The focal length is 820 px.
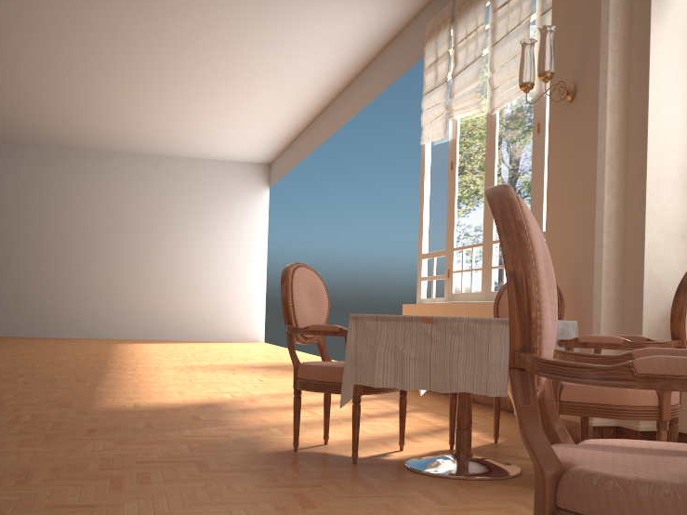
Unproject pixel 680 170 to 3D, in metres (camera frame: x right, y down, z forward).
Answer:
(1.72, -0.44, 4.25)

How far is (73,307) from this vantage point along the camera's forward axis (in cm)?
1732

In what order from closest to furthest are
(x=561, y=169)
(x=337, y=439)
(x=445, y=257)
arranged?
1. (x=337, y=439)
2. (x=561, y=169)
3. (x=445, y=257)

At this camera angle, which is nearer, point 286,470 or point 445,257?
point 286,470

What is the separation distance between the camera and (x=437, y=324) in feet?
11.0

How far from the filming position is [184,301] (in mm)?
17923

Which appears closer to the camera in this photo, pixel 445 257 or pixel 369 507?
pixel 369 507

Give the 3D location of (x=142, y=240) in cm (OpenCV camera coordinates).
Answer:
(-433, -37, 1777)

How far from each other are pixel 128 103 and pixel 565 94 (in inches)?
401

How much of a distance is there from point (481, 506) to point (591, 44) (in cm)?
271

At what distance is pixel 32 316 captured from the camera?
17109mm

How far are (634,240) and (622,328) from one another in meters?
0.46

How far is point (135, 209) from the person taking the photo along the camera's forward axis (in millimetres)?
17775

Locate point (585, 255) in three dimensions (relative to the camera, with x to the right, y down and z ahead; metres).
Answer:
(1.29, -0.01, 4.43)

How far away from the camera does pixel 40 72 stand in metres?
11.9

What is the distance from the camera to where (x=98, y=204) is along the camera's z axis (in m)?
17.6

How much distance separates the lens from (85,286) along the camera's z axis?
57.2ft

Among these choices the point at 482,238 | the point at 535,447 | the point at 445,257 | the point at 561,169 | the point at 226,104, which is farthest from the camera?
the point at 226,104

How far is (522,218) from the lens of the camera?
1446 mm

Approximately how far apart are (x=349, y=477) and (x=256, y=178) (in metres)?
15.5

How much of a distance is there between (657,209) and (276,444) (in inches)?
89.3

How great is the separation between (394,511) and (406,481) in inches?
21.4
